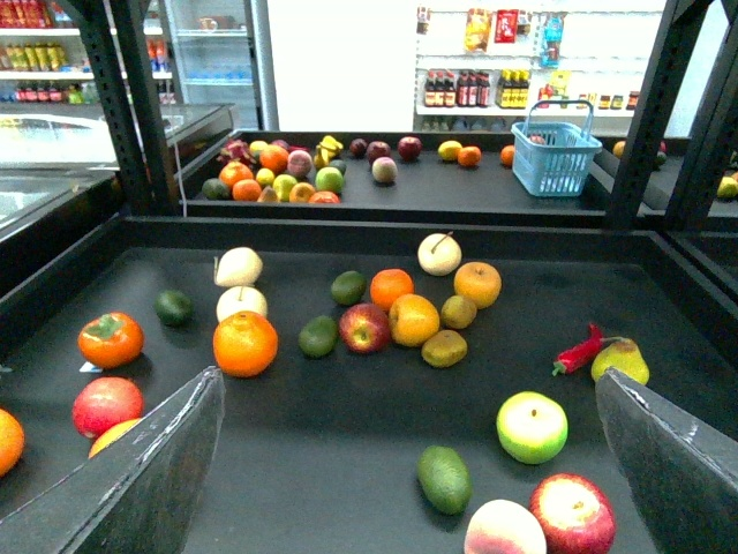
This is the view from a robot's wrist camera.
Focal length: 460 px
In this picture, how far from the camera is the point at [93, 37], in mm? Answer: 836
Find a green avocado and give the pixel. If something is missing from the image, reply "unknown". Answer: [445, 478]
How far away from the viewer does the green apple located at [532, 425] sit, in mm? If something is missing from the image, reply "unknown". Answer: 537
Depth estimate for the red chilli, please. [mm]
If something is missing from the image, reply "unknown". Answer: 707
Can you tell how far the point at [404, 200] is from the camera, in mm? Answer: 1314
